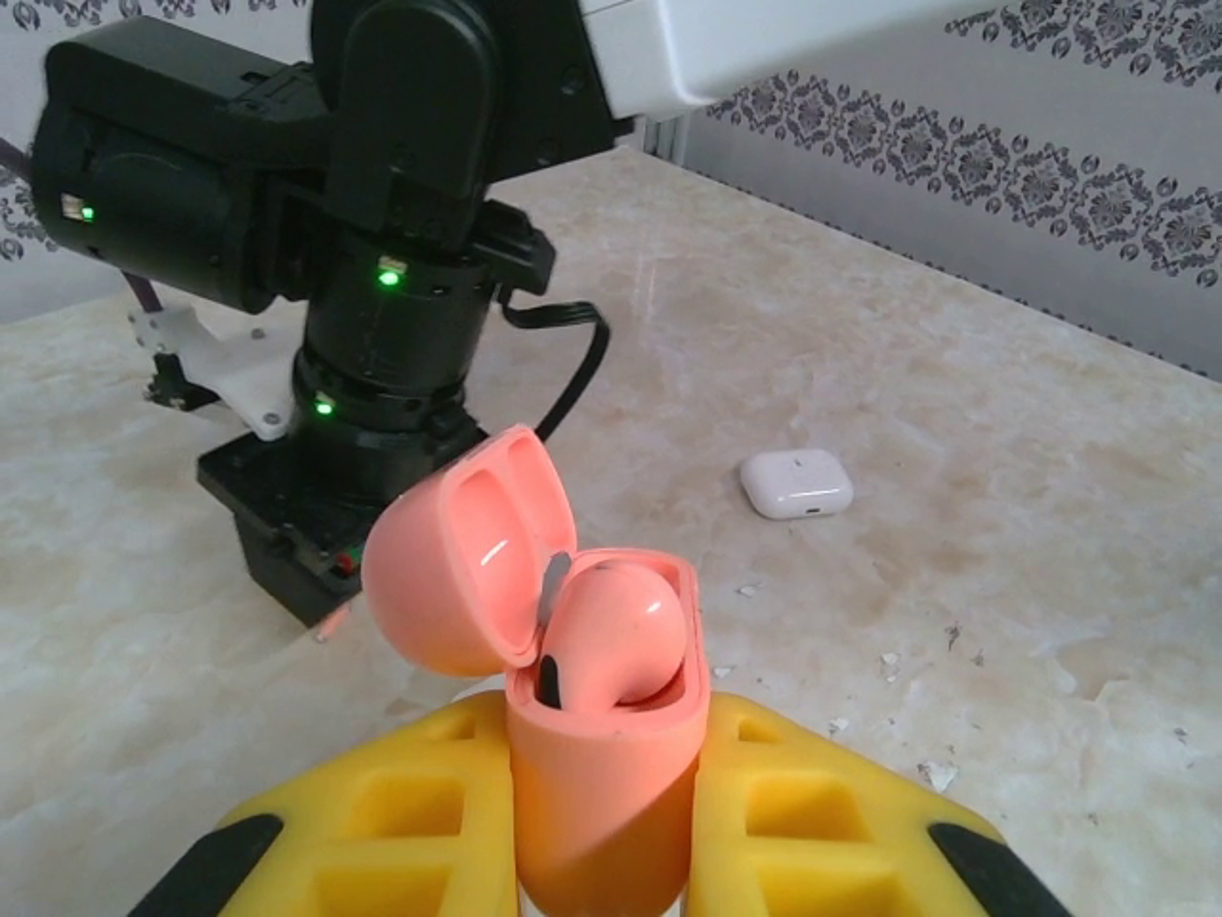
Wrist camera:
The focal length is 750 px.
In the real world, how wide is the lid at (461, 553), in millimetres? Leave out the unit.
28
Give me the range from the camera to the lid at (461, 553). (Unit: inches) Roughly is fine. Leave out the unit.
3
